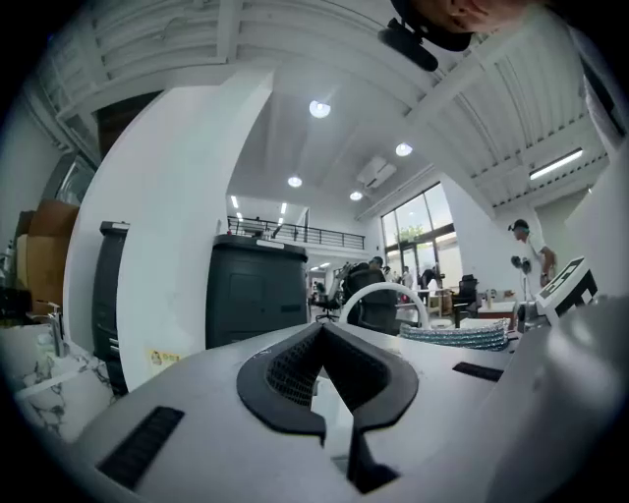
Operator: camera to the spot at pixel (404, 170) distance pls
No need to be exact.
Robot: Somewhere near 176 in.
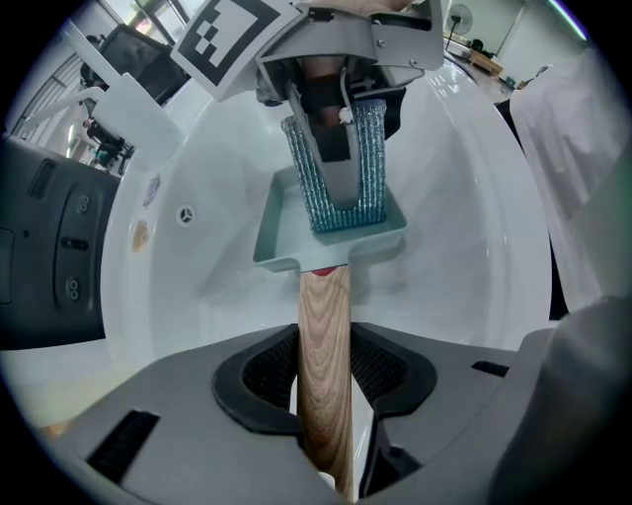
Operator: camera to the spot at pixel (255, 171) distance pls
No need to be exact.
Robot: Somewhere near 10 in.
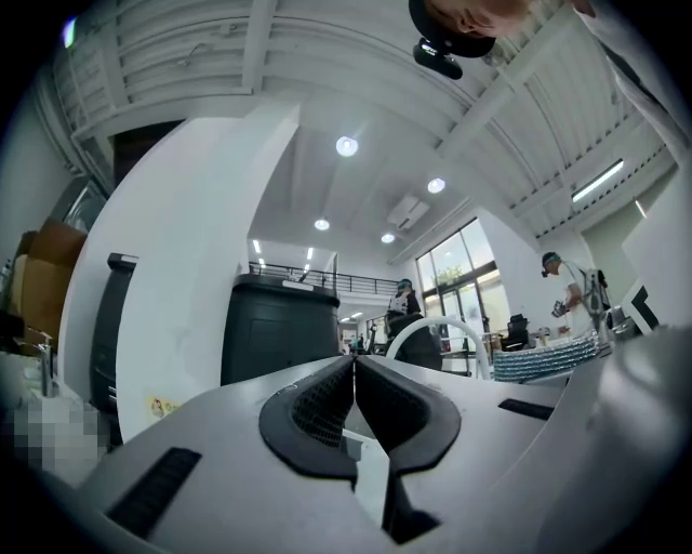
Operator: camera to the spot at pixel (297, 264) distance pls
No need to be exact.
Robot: Somewhere near 239 in.
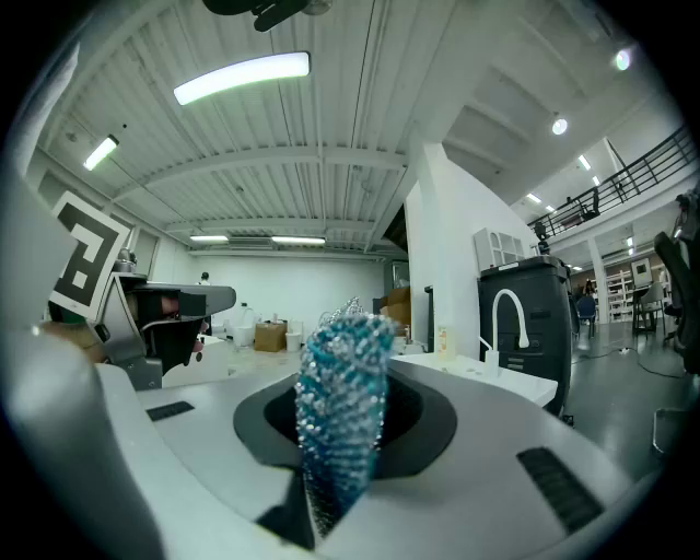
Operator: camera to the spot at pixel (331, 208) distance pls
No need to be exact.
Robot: Somewhere near 118 in.
